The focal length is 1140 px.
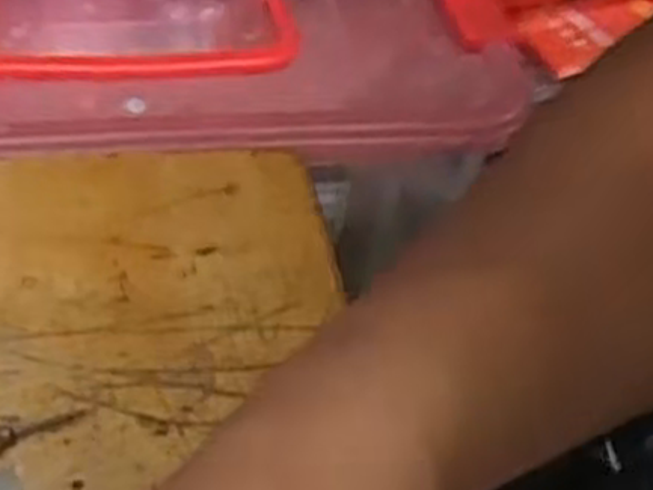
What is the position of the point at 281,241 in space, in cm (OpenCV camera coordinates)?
(-1.3, -0.1, 33.5)

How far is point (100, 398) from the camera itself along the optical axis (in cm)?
28.7

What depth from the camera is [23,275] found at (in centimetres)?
31.2

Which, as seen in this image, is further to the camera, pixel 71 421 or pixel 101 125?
pixel 101 125

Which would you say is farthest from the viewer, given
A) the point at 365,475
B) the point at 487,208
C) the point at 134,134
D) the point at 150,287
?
the point at 134,134

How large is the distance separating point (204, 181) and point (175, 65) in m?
0.10

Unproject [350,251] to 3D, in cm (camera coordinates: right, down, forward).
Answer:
(1.0, 0.3, 49.6)

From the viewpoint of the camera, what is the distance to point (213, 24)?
1.463 feet

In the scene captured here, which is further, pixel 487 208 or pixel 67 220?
pixel 67 220

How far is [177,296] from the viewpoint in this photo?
31.4cm

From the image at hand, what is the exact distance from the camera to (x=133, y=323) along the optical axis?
30.5cm

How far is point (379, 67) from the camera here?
461 mm

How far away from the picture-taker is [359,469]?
19.6 cm

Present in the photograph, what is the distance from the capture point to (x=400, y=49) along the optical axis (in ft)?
1.54

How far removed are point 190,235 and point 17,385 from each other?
71 mm

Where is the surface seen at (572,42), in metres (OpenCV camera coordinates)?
(0.109, -0.090, 0.521)

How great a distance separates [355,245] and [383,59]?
81 millimetres

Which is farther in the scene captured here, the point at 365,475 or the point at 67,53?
the point at 67,53

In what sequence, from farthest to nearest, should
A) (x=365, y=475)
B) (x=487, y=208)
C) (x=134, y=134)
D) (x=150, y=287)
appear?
(x=134, y=134), (x=150, y=287), (x=487, y=208), (x=365, y=475)

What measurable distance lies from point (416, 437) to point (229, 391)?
101 millimetres

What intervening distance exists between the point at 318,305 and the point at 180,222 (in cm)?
5.0

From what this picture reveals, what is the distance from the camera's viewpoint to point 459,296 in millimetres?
232
